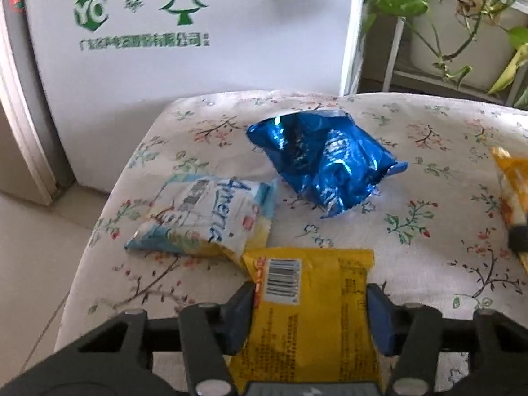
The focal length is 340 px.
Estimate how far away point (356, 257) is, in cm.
15.6
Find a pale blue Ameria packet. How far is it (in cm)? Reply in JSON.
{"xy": [204, 218], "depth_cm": 17.7}
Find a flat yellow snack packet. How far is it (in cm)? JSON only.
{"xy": [308, 313], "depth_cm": 13.2}
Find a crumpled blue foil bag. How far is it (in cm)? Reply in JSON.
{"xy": [325, 165], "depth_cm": 19.1}
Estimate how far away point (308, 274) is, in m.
0.145
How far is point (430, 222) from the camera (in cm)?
21.5
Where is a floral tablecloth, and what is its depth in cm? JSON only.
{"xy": [442, 269], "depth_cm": 18.6}
